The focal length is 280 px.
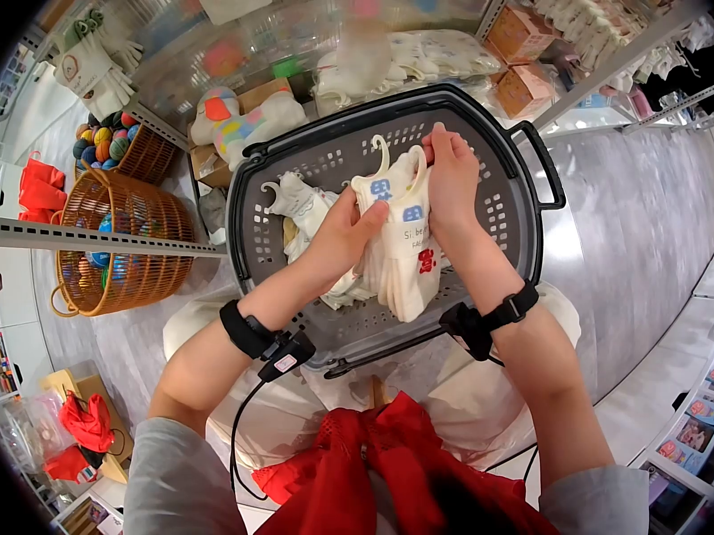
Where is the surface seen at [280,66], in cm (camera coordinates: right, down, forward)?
(-20.6, -50.5, 54.1)

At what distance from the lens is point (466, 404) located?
334 millimetres

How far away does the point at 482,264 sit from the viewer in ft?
0.782

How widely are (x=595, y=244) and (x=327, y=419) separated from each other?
42.14 inches

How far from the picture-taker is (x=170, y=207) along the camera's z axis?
51.5cm

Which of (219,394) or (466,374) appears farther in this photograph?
(466,374)

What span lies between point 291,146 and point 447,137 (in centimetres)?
25.3

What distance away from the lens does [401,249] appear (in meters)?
0.255

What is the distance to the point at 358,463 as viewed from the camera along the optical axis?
0.269m

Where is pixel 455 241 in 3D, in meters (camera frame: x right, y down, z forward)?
(0.091, -0.024, 0.243)

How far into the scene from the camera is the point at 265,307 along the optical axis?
0.828 ft

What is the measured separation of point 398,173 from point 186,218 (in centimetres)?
53.6

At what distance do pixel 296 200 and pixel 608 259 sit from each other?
1131 mm

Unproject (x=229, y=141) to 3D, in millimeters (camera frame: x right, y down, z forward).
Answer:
(-241, -229, 433)

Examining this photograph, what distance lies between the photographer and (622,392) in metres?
0.668

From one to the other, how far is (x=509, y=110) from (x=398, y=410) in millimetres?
825

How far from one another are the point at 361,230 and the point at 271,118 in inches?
13.55

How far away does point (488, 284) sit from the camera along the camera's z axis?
24.1 cm

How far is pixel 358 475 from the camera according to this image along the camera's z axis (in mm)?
242

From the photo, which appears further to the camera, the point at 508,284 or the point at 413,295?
the point at 413,295

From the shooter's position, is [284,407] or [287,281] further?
[284,407]
